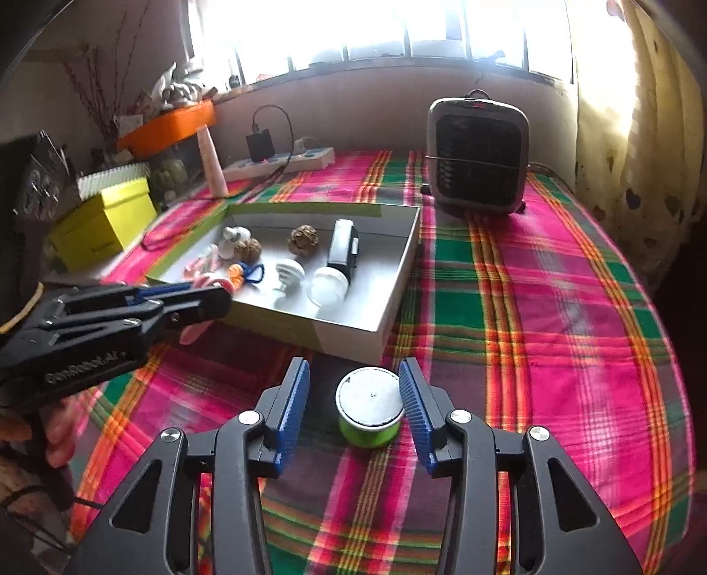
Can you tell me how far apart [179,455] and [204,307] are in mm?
94

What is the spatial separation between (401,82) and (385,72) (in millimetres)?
41

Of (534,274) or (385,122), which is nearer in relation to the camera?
(534,274)

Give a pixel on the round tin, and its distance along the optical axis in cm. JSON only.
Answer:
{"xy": [370, 409], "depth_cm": 11.5}

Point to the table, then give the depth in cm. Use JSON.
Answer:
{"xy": [552, 310], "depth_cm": 17.3}

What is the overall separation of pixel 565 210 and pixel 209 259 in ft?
1.52

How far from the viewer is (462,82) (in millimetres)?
413

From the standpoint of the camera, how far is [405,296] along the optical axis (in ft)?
0.68

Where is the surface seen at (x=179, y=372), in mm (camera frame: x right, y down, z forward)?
(-135, 59, 177)

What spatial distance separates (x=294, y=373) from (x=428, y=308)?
0.407ft

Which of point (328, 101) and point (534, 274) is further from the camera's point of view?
point (328, 101)

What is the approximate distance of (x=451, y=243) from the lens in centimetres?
25.0

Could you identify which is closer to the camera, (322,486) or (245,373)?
(322,486)

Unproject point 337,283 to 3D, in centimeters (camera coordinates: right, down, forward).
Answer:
(-0.9, -0.9, 19.2)

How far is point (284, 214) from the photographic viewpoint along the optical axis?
0.29 metres

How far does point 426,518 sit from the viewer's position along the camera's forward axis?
3.82 inches

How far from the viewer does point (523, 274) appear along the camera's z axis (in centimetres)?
20.5

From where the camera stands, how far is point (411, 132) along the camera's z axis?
1.697 ft

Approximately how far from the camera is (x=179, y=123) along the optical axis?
42.6 cm
